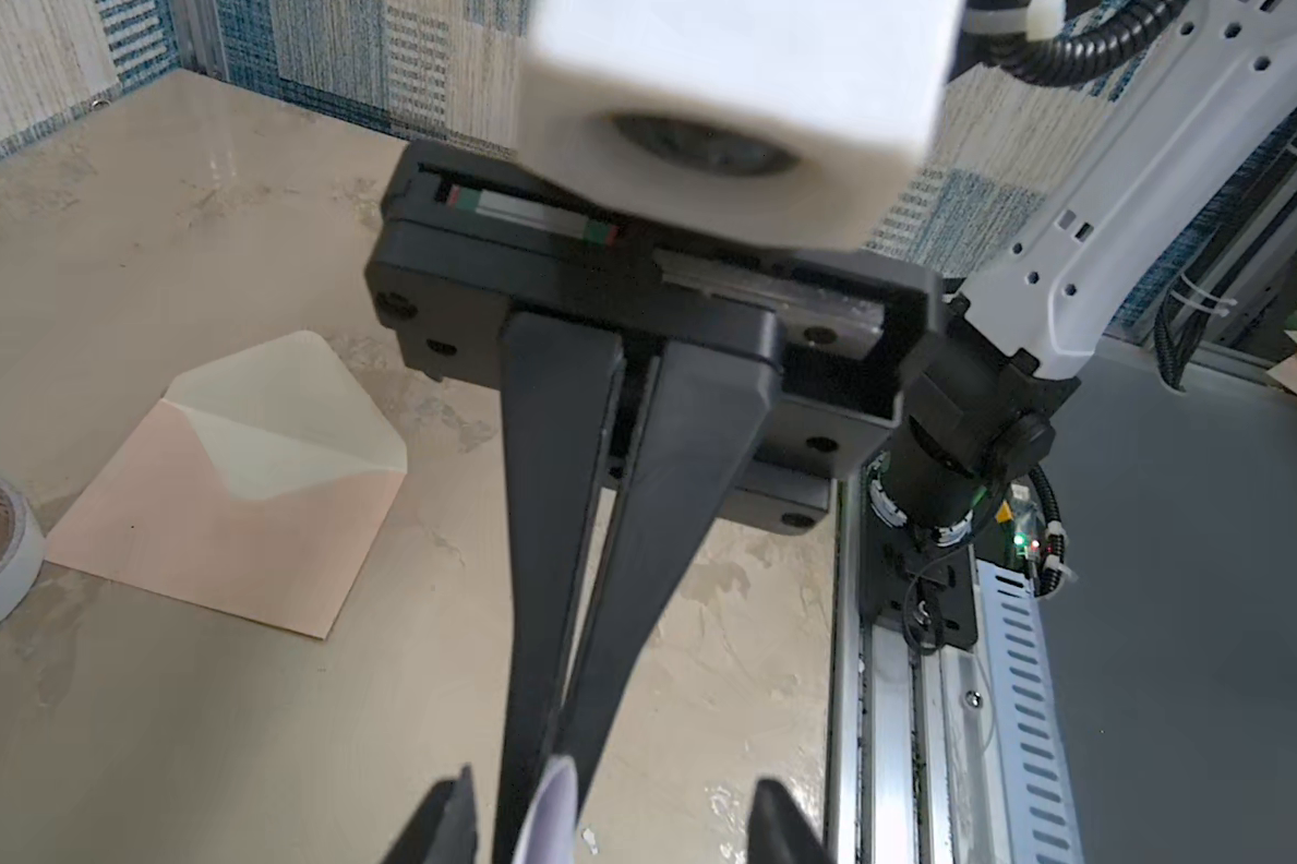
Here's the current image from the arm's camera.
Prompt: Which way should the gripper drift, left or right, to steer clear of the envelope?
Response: Right.

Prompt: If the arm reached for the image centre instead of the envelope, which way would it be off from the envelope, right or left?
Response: Right.

